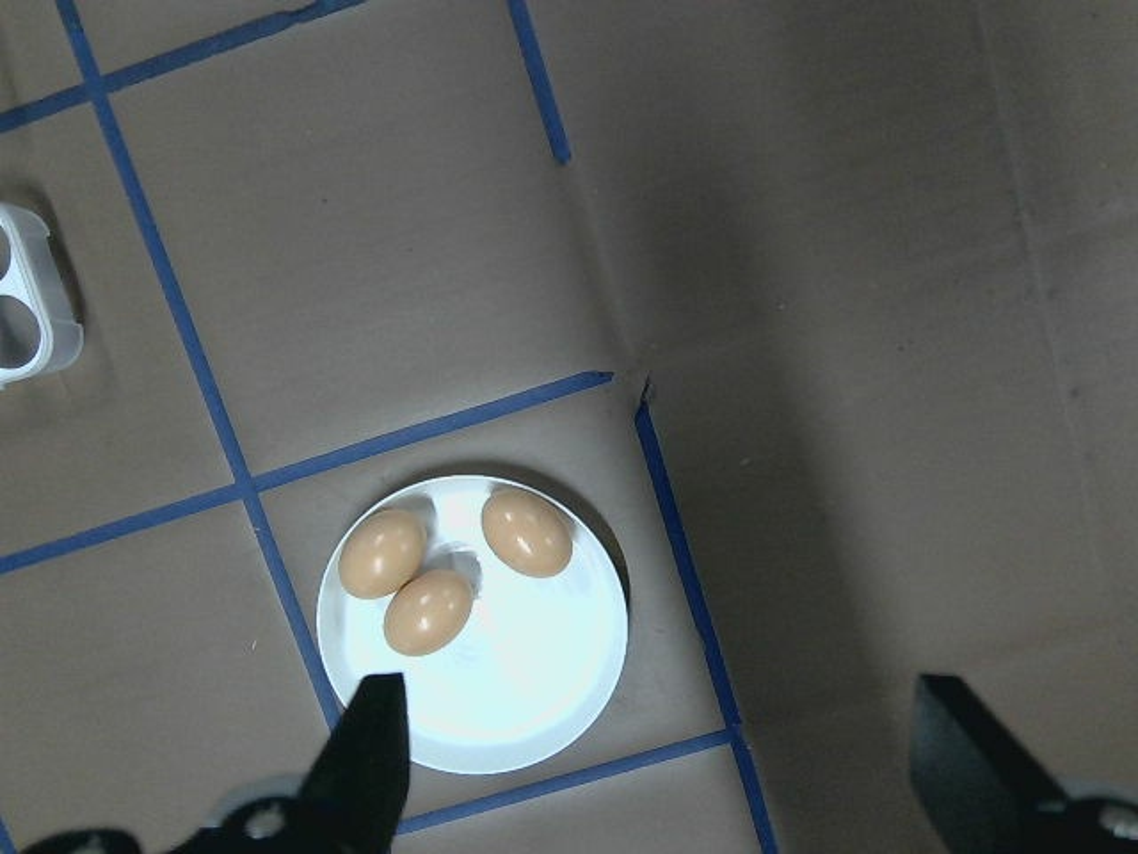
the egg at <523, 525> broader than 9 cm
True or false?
False.
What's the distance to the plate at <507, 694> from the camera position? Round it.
51 cm.
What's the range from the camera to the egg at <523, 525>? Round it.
45 cm.
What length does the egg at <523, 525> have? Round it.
6 cm.
